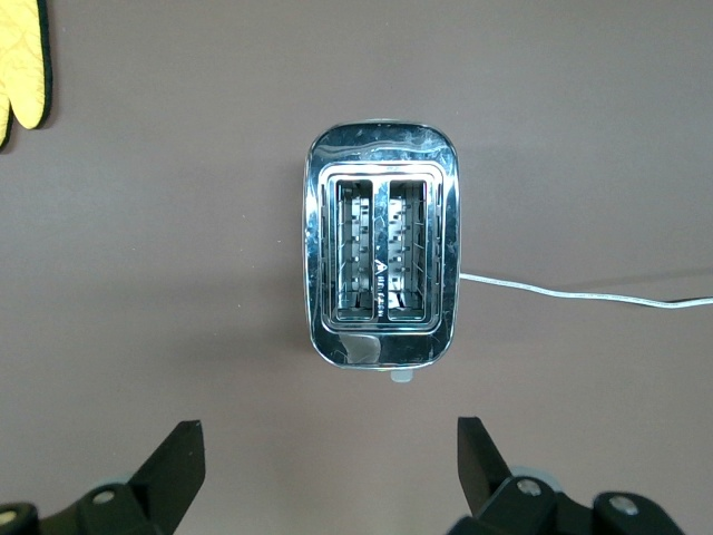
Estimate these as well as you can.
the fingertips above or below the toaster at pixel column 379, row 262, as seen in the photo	Below.
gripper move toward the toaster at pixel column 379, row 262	Right by 1.3 inches; up by 1.4 inches; forward by 10.7 inches.
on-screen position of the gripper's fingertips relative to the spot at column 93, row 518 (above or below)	Above.
